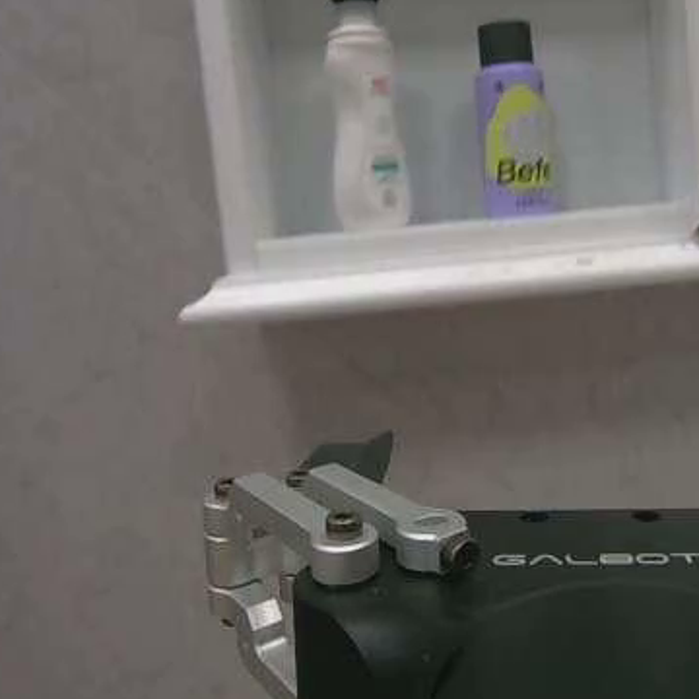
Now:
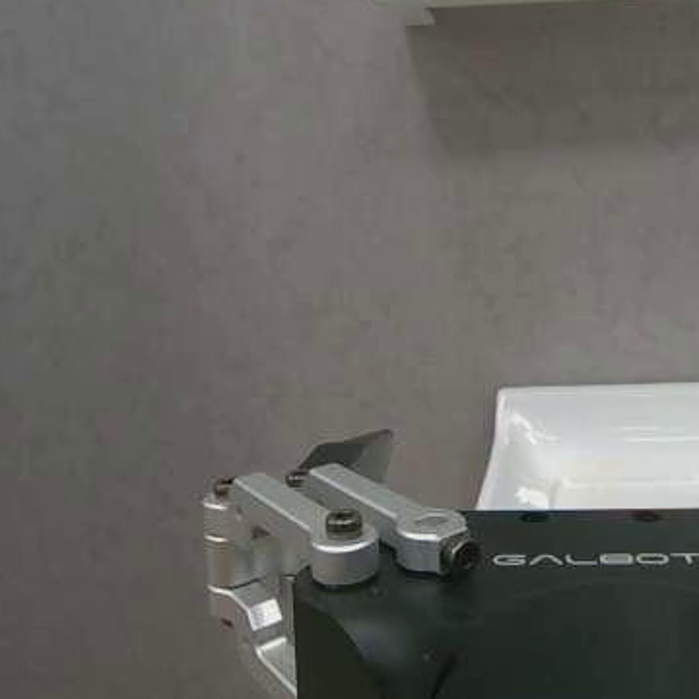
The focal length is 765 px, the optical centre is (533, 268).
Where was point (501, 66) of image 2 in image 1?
[386, 343]
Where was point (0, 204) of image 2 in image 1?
out of view
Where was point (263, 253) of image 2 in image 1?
[68, 605]
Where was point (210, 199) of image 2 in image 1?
out of view
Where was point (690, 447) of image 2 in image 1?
out of view
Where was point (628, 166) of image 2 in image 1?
[561, 459]
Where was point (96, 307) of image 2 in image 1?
out of view
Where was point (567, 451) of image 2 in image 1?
out of view
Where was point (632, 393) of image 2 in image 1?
out of view
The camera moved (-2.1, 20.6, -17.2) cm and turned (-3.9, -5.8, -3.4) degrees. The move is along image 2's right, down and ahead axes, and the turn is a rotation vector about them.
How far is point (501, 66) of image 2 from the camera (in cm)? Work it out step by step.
In image 1: (386, 343)
Lens distortion: small
Without the rotation = (386, 343) rotated by (3.9, 5.8, 3.4) degrees = (463, 284)
Parallax in y = 284 - 66 = 218 px
Pixels from centre = 284 - 268 = 16 px
Depth = (focal length × move down - pixels from centre × move ahead) / parallax = (765 × 20.6 - 16 × (-17.2)) / 218 = (15759 - (-275.2)) / 218 = 16034.2 / 218 = 73.6 cm
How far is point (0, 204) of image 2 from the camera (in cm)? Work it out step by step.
In image 1: out of view, so can't triangulate
Depth by eye ≈ 78.0 cm
